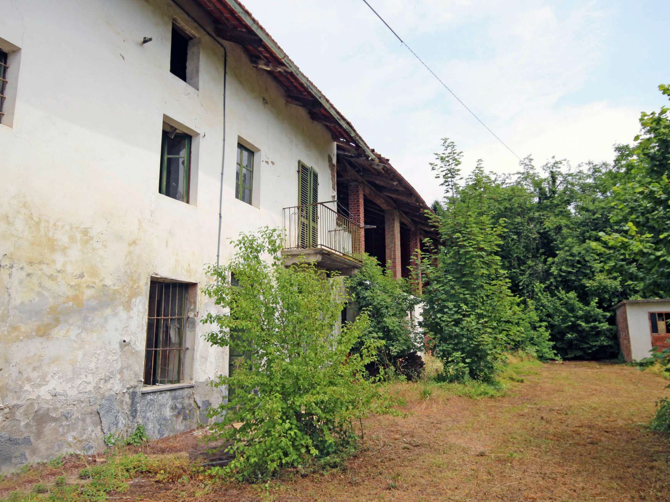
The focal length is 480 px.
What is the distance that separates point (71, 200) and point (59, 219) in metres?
0.30

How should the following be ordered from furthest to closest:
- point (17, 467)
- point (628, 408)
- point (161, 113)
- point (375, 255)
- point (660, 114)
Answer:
point (375, 255) > point (628, 408) > point (161, 113) > point (660, 114) > point (17, 467)

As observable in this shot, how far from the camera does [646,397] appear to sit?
9821 mm

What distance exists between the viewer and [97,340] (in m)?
5.92

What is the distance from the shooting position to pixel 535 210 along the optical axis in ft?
79.1

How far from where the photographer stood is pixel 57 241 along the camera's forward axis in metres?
5.53

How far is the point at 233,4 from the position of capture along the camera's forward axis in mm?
7575

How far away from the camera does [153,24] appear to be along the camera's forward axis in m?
7.21

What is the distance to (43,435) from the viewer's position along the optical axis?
17.1 ft

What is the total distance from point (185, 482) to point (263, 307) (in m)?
1.88

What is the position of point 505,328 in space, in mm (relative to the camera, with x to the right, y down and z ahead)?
(3804, 1722, 10781)

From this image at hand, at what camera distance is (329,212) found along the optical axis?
39.1 ft

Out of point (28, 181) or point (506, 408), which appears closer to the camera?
point (28, 181)

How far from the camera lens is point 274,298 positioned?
5.30 metres

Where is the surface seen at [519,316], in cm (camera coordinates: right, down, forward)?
(450, 159, 1178)

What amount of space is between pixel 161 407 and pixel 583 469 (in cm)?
532

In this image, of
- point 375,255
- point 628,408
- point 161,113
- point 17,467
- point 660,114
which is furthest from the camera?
point 375,255

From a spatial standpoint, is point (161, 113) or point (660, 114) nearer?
point (660, 114)

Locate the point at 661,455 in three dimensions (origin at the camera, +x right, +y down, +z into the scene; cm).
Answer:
(378, 237, 560)

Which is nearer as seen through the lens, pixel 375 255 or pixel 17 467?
pixel 17 467

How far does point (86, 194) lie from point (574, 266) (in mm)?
20486

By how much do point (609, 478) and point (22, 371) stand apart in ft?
20.2

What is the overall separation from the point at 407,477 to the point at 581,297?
62.3 ft
